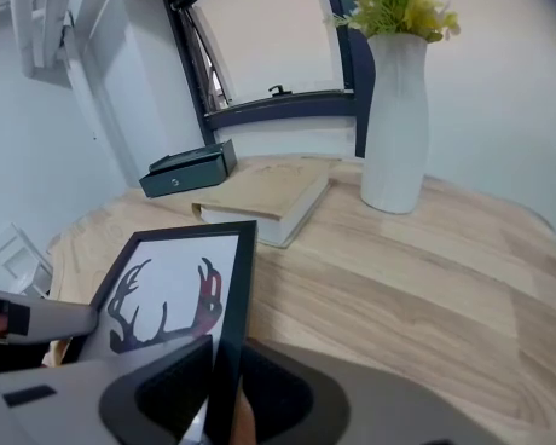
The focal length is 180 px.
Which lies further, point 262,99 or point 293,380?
point 262,99

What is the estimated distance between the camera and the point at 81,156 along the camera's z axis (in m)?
1.016

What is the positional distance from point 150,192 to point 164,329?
0.458 m

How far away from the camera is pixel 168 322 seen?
0.102 meters

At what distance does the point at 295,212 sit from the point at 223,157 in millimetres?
309

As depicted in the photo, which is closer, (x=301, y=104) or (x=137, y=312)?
(x=137, y=312)

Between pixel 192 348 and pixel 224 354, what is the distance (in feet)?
0.084

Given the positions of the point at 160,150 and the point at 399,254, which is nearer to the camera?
the point at 399,254

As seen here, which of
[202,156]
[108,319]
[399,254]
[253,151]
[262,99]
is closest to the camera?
[108,319]

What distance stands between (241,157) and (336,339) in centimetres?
64.3

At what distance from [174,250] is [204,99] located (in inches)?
46.68

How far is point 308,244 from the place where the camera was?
22.3 cm

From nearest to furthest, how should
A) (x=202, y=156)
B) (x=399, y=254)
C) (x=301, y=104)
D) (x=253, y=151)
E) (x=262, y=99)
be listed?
(x=399, y=254), (x=202, y=156), (x=301, y=104), (x=262, y=99), (x=253, y=151)

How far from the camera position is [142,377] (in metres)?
0.041

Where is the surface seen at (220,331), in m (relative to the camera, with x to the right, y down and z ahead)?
(-0.035, 0.071, 0.101)

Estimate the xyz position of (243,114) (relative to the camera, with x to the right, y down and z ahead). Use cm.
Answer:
(-16.4, -59.6, 93.8)

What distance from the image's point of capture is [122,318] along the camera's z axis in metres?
0.098

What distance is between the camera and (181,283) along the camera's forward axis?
122mm

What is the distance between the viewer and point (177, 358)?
0.197 ft

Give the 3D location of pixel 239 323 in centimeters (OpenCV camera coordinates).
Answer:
(-2.2, 6.4, 10.4)

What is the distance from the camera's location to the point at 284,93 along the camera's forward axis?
3.071 ft

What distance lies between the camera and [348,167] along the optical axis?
444mm

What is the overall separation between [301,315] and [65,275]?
0.431m
